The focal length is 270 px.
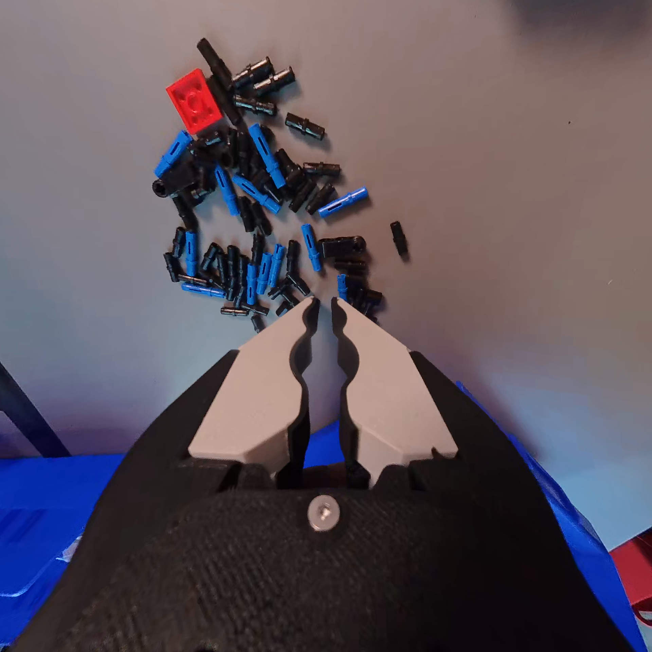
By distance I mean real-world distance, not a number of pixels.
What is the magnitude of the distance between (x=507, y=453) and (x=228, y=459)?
0.07 meters

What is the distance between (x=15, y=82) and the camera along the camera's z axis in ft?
0.37

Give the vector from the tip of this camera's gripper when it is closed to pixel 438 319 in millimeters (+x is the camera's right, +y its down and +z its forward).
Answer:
(66, 10, 8)

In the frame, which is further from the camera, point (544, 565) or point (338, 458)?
point (338, 458)

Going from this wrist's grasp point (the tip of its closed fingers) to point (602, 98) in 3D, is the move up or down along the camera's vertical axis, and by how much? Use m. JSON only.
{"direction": "up", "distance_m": 0.071}

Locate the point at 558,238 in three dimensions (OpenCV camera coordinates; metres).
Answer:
(0.112, -0.042, 0.132)

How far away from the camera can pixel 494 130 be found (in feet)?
0.36

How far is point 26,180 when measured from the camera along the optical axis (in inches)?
5.27

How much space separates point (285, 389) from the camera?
0.08 meters

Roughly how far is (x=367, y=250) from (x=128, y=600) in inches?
5.44

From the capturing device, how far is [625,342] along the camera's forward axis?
160mm

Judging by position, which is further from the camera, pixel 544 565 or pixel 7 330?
pixel 7 330

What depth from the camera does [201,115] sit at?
11.2 cm

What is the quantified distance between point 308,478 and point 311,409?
47mm

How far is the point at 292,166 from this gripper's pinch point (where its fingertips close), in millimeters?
66

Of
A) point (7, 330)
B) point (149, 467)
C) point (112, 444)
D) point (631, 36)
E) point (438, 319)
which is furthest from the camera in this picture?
point (112, 444)

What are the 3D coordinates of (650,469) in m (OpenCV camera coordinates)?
(0.262, 0.116, 0.221)

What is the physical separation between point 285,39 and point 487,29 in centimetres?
7.1

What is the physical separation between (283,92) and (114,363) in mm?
203

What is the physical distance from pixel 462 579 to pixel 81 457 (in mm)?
355

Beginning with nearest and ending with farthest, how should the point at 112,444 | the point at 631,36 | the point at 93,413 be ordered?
the point at 631,36 → the point at 93,413 → the point at 112,444

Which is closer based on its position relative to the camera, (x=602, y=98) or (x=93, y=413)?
(x=602, y=98)

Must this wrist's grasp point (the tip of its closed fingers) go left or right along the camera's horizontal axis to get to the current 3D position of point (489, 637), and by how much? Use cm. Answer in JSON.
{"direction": "right", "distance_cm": 2.2}

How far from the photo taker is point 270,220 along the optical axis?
137mm

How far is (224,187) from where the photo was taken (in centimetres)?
12.5

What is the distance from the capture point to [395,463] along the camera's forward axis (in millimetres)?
64

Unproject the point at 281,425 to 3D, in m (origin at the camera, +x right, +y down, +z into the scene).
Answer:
(-0.011, 0.025, 0.070)
